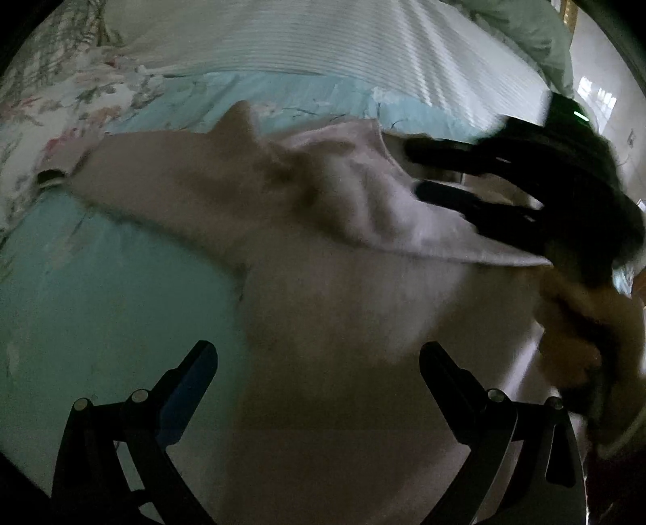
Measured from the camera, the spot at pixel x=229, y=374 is 15.2 centimetres away.
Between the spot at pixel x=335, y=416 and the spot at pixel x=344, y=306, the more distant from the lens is the spot at pixel x=344, y=306.
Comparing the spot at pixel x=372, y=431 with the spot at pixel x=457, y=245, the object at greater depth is the spot at pixel x=457, y=245.
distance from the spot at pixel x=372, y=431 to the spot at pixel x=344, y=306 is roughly 9.2 centimetres
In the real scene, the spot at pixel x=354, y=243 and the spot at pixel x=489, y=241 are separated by 16.6 centimetres, point to point.
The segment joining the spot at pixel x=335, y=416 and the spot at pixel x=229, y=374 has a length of 7.6 centimetres.
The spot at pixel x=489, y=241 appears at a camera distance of 23.3 centimetres.
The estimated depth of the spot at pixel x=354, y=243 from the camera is 20.4 centimetres.
